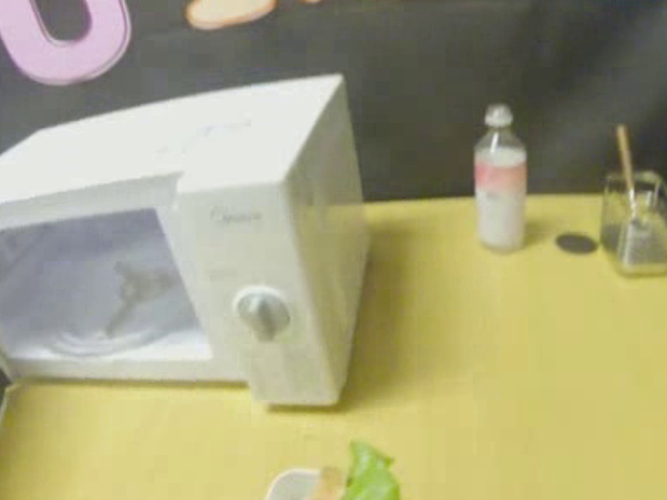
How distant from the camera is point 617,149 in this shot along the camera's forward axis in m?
0.688

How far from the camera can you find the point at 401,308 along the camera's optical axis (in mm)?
592

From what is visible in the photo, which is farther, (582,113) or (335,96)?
(582,113)

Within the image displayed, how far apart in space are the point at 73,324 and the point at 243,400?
22.6cm

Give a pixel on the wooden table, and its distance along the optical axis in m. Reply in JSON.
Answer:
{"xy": [612, 436], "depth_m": 0.390}

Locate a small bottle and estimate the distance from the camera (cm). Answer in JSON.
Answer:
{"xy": [498, 179], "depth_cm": 61.4}

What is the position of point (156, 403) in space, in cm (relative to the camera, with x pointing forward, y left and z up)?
(51.4, 18.0, -17.2)

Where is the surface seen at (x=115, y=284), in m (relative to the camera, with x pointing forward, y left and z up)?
(0.563, 0.237, -0.036)

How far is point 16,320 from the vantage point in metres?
0.546

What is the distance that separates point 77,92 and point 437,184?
0.558 metres

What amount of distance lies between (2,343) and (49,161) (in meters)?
0.242

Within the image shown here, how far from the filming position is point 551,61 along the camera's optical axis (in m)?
0.642

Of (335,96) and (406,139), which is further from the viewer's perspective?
(406,139)

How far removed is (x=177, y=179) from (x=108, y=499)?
0.316m

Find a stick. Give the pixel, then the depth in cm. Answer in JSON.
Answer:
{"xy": [626, 156], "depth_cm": 61.0}

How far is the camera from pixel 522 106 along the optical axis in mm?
690

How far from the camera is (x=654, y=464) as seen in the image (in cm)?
35.4

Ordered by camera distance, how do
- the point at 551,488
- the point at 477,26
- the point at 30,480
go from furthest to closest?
1. the point at 477,26
2. the point at 30,480
3. the point at 551,488

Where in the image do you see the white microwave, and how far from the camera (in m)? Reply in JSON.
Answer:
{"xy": [248, 227], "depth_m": 0.376}

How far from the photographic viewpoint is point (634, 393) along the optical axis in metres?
0.426

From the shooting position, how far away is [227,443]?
453 mm
